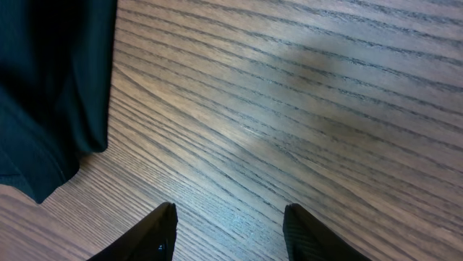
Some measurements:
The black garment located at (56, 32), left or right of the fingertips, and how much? left: 0.128 meters
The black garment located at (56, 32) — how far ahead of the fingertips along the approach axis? approximately 0.113 meters
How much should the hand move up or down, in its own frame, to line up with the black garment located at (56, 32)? up: 0.065 meters
